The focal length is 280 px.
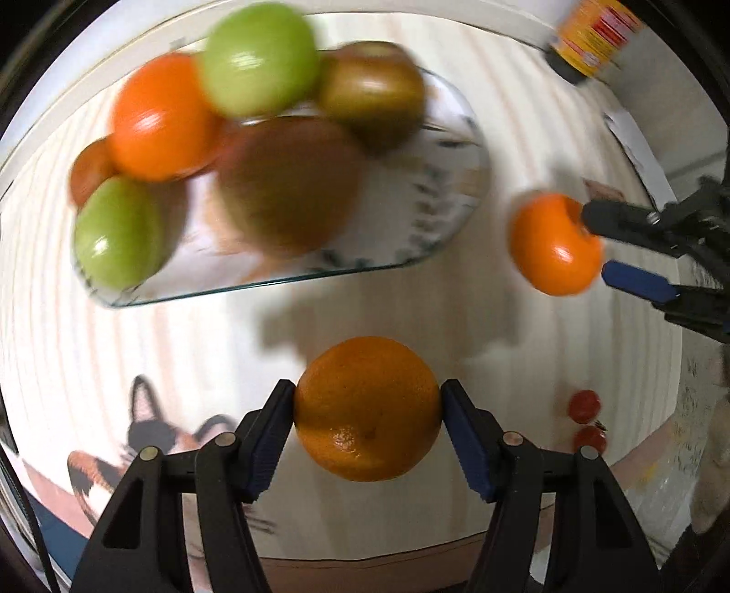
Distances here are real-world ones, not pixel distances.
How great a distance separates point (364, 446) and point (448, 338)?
9.4 centimetres

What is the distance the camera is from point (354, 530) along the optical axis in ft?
0.50

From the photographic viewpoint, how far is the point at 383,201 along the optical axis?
15.0 centimetres

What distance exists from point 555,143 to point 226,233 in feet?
0.92

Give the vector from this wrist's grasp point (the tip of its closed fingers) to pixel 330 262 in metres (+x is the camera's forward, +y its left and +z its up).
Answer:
(0.013, 0.019, 0.059)

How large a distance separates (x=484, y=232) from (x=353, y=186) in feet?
0.33

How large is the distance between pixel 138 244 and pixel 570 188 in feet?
1.03

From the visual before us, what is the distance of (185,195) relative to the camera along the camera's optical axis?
0.14m

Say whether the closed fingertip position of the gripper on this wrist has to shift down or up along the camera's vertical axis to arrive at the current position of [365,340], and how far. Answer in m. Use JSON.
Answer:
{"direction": "up", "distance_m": 0.023}

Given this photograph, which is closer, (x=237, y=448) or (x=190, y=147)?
(x=237, y=448)

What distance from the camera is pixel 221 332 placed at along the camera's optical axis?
15.0 centimetres

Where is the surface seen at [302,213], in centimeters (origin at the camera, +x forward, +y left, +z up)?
(10.4, 2.5, 3.8)

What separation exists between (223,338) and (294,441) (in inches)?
2.96

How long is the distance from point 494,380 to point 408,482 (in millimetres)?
88

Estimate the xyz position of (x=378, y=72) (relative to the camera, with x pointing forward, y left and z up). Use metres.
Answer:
(0.099, -0.006, 0.115)

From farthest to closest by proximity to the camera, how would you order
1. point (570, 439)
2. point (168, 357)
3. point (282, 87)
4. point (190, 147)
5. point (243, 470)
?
point (570, 439), point (168, 357), point (190, 147), point (282, 87), point (243, 470)

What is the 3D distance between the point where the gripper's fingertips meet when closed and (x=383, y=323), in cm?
4.1

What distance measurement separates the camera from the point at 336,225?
12.0 cm

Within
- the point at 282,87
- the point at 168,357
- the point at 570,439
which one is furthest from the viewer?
the point at 570,439

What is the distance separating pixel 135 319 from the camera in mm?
143

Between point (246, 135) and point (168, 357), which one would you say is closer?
point (246, 135)

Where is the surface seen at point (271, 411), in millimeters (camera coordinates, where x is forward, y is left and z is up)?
(87, 32, -34)

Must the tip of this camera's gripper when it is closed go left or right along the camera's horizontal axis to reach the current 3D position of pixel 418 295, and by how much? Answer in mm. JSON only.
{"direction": "right", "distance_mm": 30}

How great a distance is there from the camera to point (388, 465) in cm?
9.1

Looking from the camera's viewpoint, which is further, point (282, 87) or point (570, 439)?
point (570, 439)

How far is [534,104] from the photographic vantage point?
0.18 meters

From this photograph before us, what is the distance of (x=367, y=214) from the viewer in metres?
0.15
